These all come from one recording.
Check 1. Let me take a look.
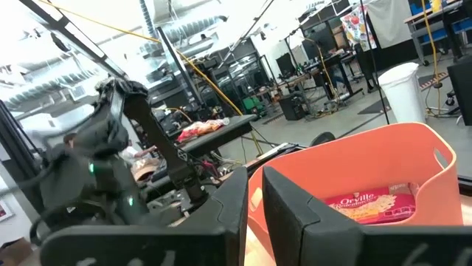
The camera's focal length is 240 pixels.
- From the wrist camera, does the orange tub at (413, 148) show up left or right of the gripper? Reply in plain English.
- From what I can see, right.
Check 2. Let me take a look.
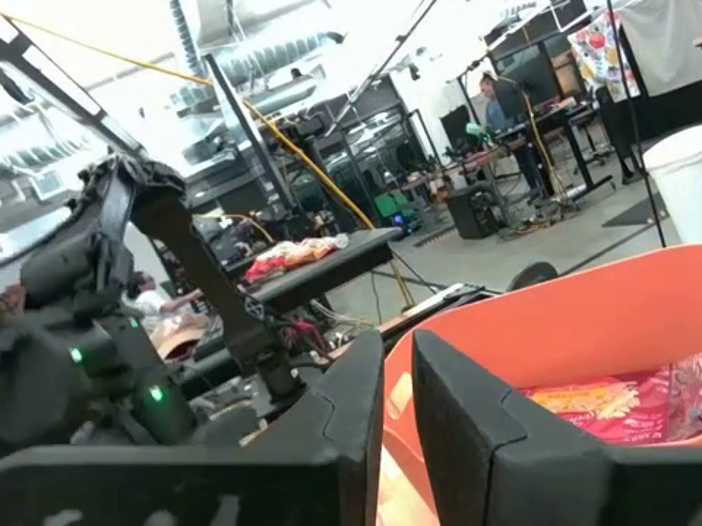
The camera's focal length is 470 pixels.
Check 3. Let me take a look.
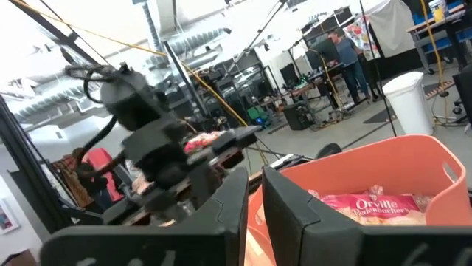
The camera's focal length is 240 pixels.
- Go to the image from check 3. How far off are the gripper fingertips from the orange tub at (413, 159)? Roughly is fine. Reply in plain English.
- 36 centimeters from the fingertips.
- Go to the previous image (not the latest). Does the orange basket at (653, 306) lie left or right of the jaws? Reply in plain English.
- For the orange basket at (653, 306), it's right.
